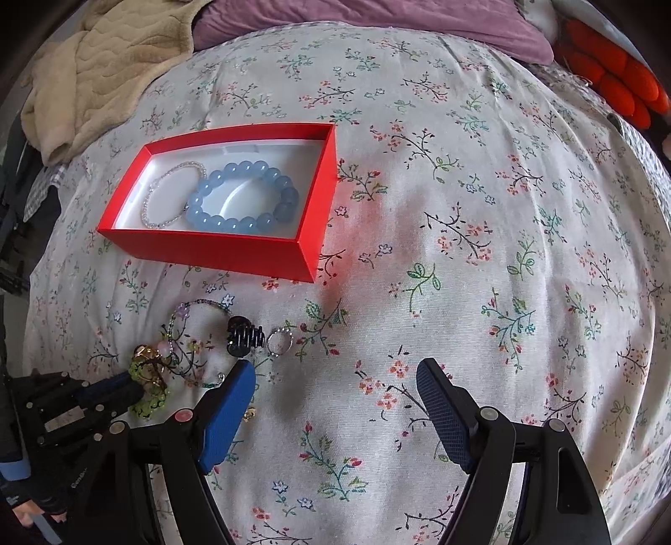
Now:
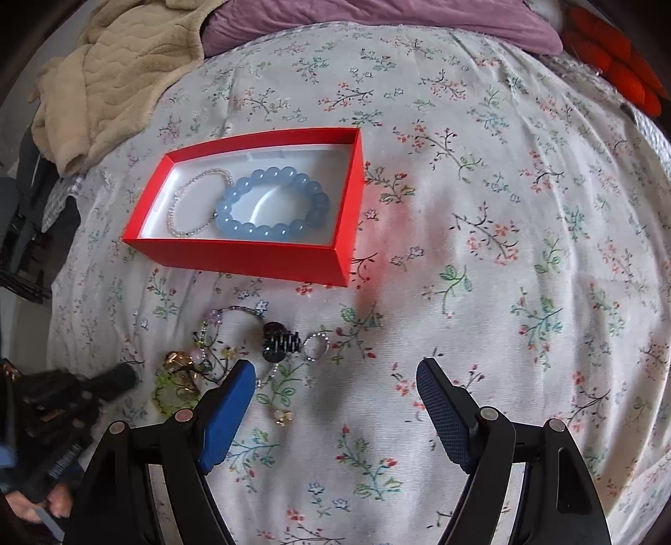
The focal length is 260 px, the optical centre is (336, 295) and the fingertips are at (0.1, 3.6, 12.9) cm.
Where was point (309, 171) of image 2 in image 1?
[281, 166]
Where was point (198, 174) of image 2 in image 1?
[173, 166]
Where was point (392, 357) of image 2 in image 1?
[356, 355]
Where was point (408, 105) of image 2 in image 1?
[388, 105]
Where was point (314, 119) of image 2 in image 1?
[293, 116]
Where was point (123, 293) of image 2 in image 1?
[96, 284]
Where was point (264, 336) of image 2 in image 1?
[228, 330]
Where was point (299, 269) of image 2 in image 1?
[265, 263]
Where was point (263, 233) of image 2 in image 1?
[231, 226]
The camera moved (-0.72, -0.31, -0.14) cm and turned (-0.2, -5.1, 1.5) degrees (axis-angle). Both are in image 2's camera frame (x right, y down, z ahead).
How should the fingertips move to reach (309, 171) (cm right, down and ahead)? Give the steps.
Same point in image 1: (281, 166)
Lens distortion: too large to triangulate
Depth by eye ≈ 15.9 cm
Right of the camera ≈ -1.8 cm
Down from the camera ≈ -8.3 cm
Offset = (right, down, depth) − fingertips = (-1.8, -8.3, 15.9) − (0.1, 3.6, 12.9) = (-1.9, -11.9, 3.0) cm
Is that point where the fingertips would close? no
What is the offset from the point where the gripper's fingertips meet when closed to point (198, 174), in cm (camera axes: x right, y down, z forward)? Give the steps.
Same point in image 1: (173, 166)
Lens distortion: too large to triangulate
Depth by eye ≈ 18.2 cm
Right of the camera ≈ -11.9 cm
Down from the camera ≈ -10.4 cm
Offset = (right, down, depth) − fingertips = (-11.9, -10.4, 18.2) − (0.1, 3.6, 12.9) = (-12.0, -14.0, 5.3) cm
Is that point where the fingertips would close? no
